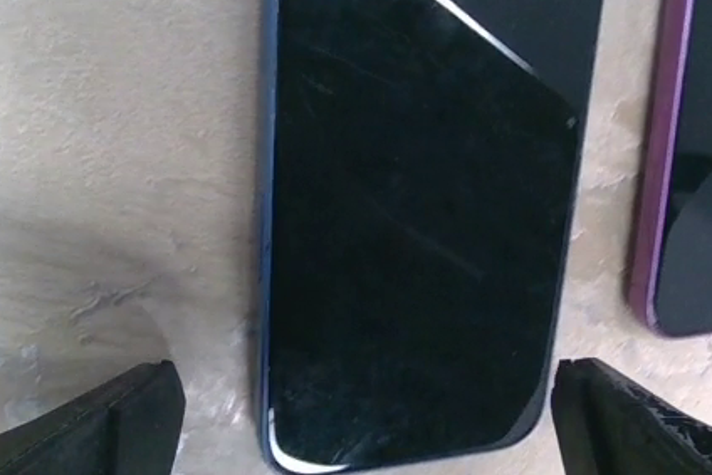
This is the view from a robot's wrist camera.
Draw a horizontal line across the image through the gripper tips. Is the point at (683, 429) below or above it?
Below.
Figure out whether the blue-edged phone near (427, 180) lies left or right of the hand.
Right.
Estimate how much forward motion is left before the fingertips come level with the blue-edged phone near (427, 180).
Approx. 1.2 inches.
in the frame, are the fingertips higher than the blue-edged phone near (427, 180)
No.
